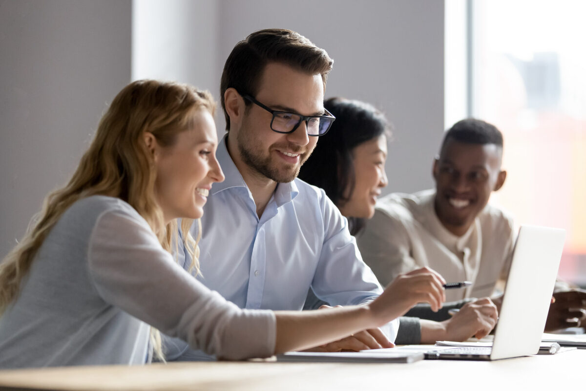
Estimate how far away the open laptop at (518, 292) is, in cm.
256.7
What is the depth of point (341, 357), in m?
2.458
